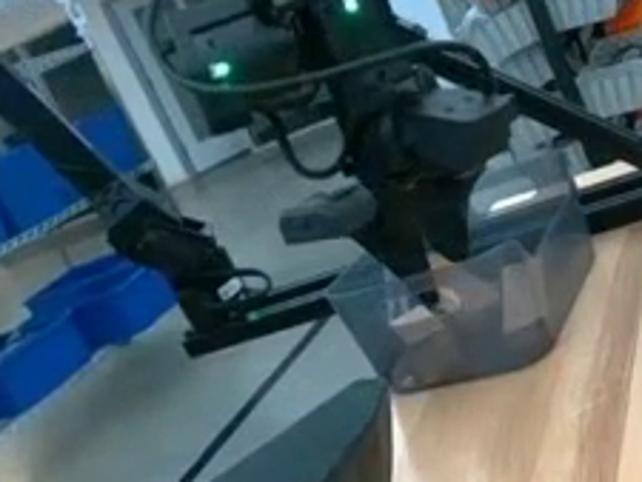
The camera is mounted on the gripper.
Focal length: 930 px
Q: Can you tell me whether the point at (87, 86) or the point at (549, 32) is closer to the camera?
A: the point at (549, 32)
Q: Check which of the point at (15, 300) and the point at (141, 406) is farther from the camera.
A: the point at (15, 300)
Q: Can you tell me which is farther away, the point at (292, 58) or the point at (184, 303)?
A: the point at (184, 303)
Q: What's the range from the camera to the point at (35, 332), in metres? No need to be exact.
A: 3.5 m
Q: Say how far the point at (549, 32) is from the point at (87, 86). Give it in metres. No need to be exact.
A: 2.6 m
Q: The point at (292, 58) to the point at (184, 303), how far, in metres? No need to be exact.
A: 0.4 m
